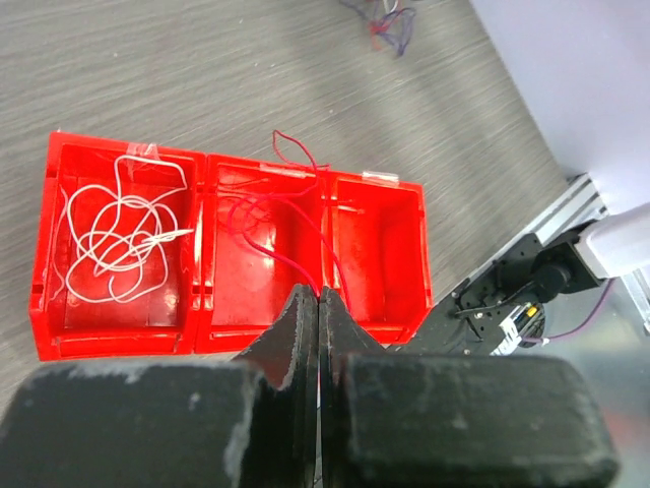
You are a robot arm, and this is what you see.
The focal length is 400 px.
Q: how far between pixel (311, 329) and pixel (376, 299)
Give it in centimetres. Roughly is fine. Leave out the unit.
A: 40
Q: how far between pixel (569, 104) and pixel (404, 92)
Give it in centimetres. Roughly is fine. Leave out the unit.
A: 33
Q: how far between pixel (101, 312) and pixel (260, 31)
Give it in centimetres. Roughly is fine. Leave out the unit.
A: 38
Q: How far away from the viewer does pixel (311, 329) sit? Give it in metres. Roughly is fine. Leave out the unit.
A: 0.10
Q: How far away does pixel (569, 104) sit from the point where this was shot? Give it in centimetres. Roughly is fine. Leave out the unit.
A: 69
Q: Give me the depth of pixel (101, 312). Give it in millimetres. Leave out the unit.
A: 366
